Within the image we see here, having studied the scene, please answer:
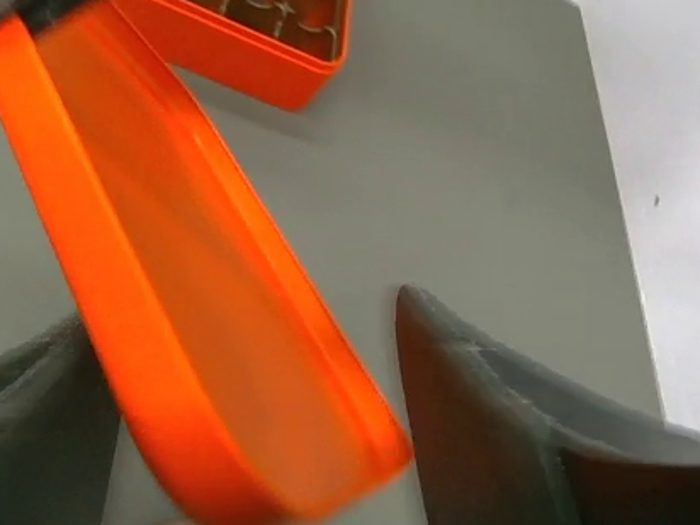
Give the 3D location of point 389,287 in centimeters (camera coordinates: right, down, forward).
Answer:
(2.8, 1.8, 49.7)

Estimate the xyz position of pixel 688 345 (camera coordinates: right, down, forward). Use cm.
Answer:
(29.0, 7.0, 60.9)

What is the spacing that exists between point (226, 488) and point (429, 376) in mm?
49

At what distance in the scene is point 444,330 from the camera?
0.12 m

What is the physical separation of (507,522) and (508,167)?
56.7 cm

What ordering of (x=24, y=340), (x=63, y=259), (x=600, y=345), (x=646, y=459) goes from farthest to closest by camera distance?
1. (x=600, y=345)
2. (x=24, y=340)
3. (x=63, y=259)
4. (x=646, y=459)

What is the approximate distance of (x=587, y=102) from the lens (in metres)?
0.74

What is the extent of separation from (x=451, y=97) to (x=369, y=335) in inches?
10.37

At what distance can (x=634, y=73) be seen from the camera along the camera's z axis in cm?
72.7

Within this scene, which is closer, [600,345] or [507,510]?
[507,510]

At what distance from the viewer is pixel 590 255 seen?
640 millimetres

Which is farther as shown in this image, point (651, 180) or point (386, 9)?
point (651, 180)

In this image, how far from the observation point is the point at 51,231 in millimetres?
93

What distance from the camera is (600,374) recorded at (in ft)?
1.93

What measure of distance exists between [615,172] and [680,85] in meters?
0.10

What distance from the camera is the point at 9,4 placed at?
0.327 feet

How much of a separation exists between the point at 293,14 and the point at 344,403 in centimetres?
37.2

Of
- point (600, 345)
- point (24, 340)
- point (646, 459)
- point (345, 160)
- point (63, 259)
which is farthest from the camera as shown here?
point (600, 345)

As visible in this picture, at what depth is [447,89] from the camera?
2.036 feet

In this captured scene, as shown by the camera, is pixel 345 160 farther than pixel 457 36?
No

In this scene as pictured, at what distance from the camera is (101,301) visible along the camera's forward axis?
8.9 cm

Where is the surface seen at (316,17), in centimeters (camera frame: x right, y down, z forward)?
(-2.5, -18.7, 49.7)
